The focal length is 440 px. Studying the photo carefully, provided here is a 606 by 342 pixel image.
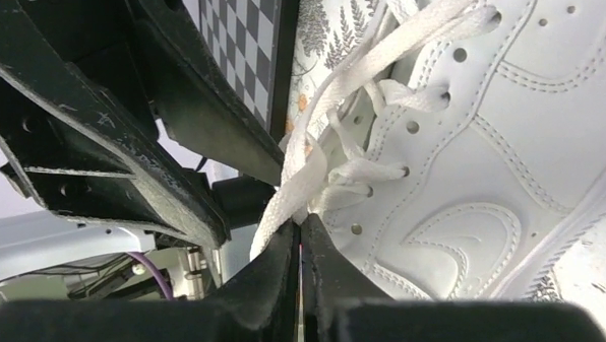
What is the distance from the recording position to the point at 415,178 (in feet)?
0.467

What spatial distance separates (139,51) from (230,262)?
2.570ft

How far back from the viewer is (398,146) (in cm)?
14.2

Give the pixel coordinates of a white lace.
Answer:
(308, 136)

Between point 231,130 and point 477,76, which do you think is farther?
point 231,130

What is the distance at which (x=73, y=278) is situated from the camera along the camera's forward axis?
0.899m

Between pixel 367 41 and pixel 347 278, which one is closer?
pixel 347 278

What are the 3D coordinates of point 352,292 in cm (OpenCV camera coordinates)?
(0.9, 2.3, 8.2)

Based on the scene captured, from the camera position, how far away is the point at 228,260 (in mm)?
924

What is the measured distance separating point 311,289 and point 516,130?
0.275 ft

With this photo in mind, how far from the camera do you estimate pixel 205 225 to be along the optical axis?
0.466 feet

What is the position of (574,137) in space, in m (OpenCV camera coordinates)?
(0.080, -0.010, 0.128)

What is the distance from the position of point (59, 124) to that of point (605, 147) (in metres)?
0.181

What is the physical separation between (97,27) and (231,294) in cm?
13.6

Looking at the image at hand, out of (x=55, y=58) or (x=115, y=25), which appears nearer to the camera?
(x=55, y=58)

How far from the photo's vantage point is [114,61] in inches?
6.94

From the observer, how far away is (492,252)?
0.488ft

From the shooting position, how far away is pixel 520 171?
0.135 meters
